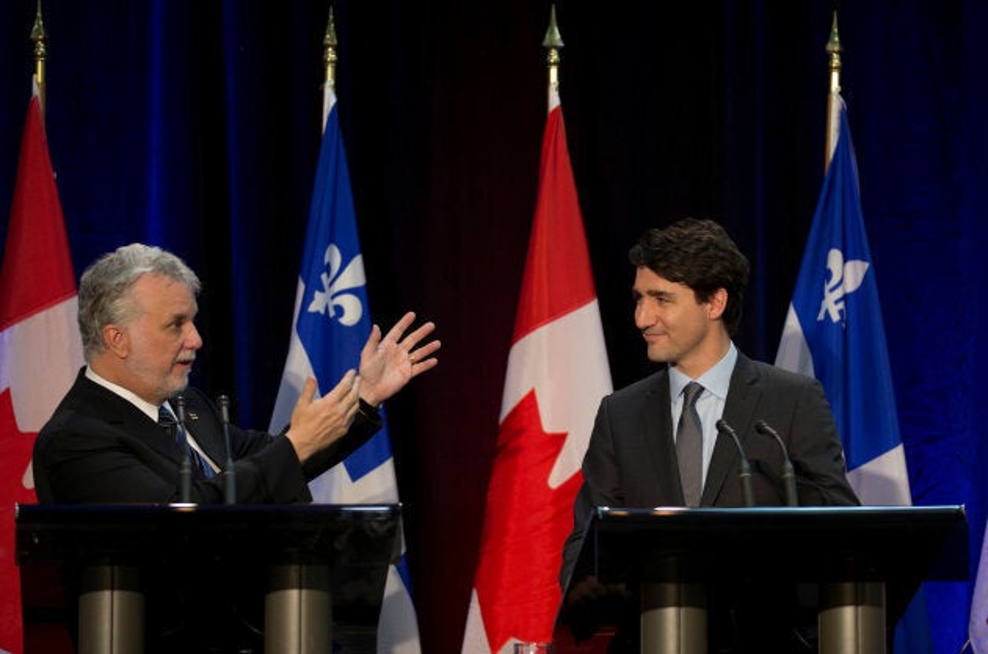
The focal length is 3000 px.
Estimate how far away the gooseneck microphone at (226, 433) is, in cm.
623.8
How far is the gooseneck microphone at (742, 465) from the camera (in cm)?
618.0
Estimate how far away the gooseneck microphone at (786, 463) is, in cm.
620.7
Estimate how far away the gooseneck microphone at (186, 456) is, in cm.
603.9
